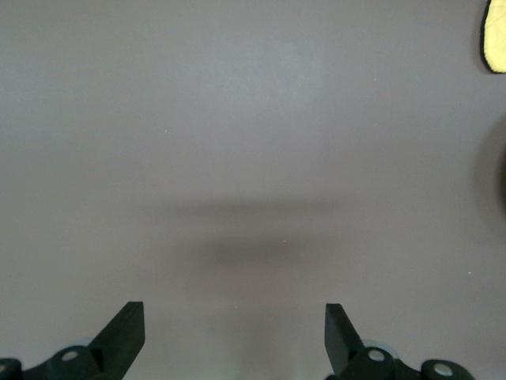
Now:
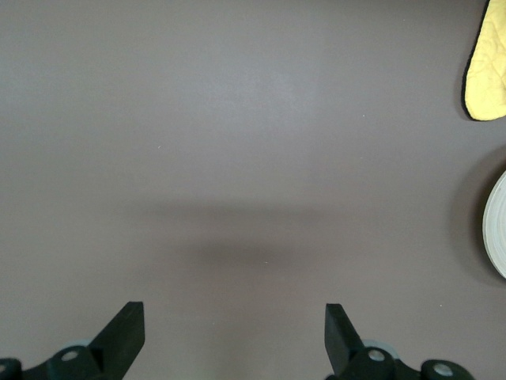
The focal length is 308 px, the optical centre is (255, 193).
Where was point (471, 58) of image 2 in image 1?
[489, 5]
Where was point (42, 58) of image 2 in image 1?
[39, 50]
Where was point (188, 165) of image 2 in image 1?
[196, 147]
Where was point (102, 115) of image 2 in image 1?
[105, 103]
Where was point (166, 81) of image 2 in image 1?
[166, 62]
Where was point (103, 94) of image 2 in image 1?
[104, 81]
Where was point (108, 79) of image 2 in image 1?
[108, 65]
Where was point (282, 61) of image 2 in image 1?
[285, 29]
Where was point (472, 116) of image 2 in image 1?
[493, 69]
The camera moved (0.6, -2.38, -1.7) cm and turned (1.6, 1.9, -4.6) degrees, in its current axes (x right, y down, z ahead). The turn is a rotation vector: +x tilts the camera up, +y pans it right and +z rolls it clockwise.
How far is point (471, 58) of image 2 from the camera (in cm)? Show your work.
Same point in image 1: (489, 5)
Lens distortion: small
With the camera's turn undone = (489, 5) rotated by (-1.6, -1.9, 4.6) degrees = (483, 39)
Shift in y = 39 - 58 = -19 px
Pixels from centre = 39 - 193 = -154 px
Depth = (focal length * move down - pixels from centre * move ahead) / shift = (308 * (-2.38) - (-154) * (-1.7)) / (-19) = (-733.04 - 261.8) / (-19) = -994.84 / (-19) = 52.4 cm
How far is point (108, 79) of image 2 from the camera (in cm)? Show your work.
Same point in image 1: (108, 65)
Lens distortion: small
With the camera's turn undone = (108, 65) rotated by (-1.6, -1.9, 4.6) degrees = (108, 61)
Shift in y = 61 - 79 = -18 px
Pixels from centre = 61 - 193 = -132 px
Depth = (focal length * move down - pixels from centre * move ahead) / shift = (308 * (-2.38) - (-132) * (-1.7)) / (-18) = (-733.04 - 224.4) / (-18) = -957.44 / (-18) = 53.2 cm
